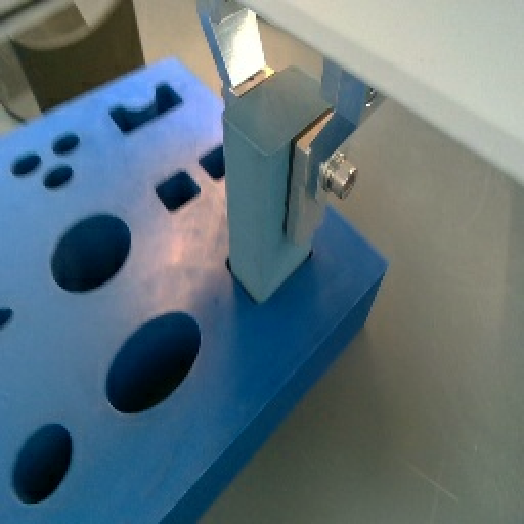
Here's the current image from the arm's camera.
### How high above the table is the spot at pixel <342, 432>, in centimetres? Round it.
0

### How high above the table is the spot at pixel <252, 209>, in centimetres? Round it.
9

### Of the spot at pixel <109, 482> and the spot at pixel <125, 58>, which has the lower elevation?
spot at pixel <125, 58>

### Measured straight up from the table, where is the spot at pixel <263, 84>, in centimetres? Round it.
12

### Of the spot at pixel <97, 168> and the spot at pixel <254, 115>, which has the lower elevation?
spot at pixel <97, 168>

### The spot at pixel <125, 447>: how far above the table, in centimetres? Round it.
5

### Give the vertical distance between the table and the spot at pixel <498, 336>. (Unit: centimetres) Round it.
0

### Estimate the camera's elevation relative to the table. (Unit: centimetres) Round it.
19

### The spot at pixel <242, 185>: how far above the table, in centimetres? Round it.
10

